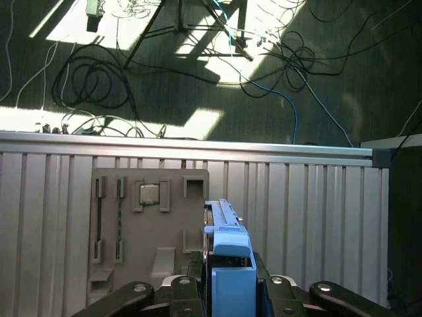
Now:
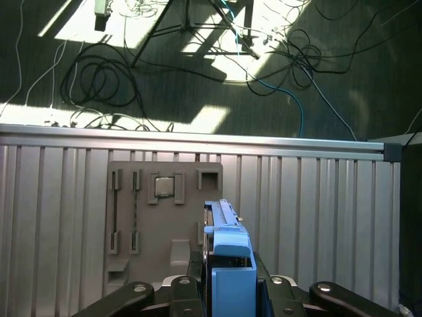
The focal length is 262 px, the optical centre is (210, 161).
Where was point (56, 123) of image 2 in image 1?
[47, 125]
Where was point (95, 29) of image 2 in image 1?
[87, 30]
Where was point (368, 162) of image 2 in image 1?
[357, 168]
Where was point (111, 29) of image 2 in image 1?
[103, 30]
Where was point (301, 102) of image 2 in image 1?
[294, 104]
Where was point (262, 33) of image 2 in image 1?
[256, 35]
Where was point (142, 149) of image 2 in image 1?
[127, 156]
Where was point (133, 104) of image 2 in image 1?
[126, 105]
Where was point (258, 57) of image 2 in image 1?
[251, 59]
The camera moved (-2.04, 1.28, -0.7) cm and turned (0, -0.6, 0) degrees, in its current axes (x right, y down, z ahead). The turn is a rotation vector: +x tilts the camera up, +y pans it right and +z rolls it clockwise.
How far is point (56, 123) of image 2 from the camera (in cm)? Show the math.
Same point in image 1: (47, 125)
Lens distortion: small
Without the rotation = (47, 125) rotated by (0, 0.6, 0) degrees = (51, 125)
Shift in x = 51 − 56 = -5 px, too small to triangulate
Depth ≈ 127.4 cm
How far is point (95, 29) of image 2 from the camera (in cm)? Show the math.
Same point in image 1: (87, 30)
Lens distortion: small
Without the rotation = (87, 30) rotated by (0, 0.6, 0) degrees = (90, 31)
Shift in x = 90 − 95 = -5 px, too small to triangulate
Depth ≈ 130.4 cm
